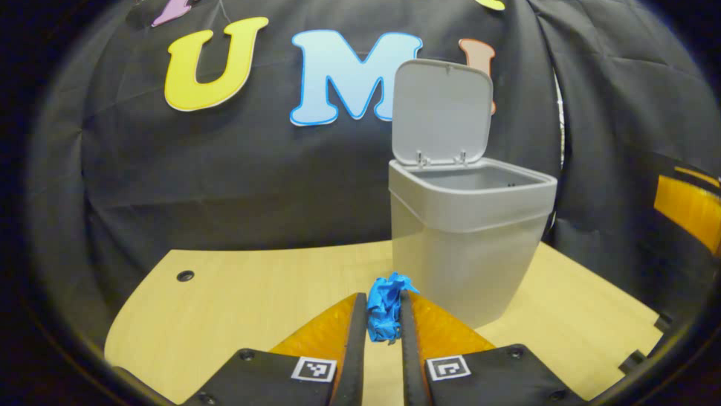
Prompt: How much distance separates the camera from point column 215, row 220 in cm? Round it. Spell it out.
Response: Sixty-six centimetres.

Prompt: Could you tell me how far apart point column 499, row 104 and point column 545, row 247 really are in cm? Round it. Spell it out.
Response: Sixty centimetres.

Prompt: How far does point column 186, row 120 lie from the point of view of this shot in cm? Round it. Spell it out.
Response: Fifty-three centimetres.

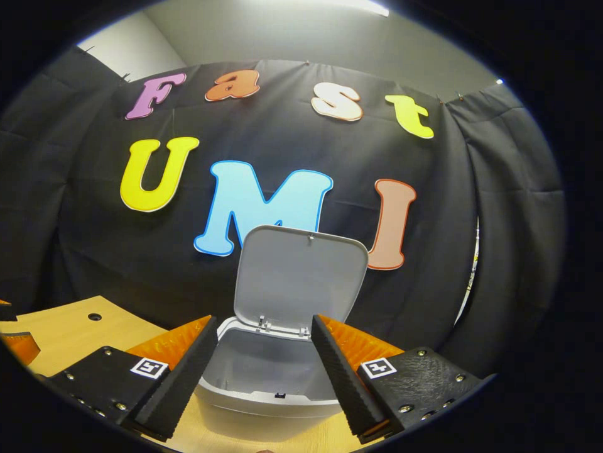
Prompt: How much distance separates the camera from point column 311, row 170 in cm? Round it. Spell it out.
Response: Fifty-four centimetres.

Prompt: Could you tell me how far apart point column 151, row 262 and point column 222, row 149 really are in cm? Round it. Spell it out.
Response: Forty-six centimetres.

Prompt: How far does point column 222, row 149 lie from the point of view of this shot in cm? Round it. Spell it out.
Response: Fifty-three centimetres.

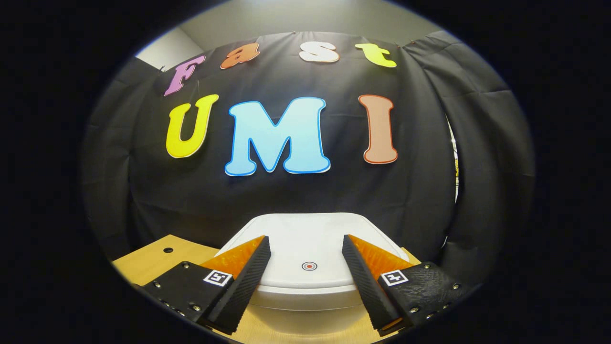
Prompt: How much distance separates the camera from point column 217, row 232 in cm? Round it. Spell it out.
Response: Fifty-one centimetres.

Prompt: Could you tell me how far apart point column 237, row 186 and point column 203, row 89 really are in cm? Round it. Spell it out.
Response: Fifty-five centimetres.

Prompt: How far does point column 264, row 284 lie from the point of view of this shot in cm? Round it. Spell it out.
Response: Ten centimetres.

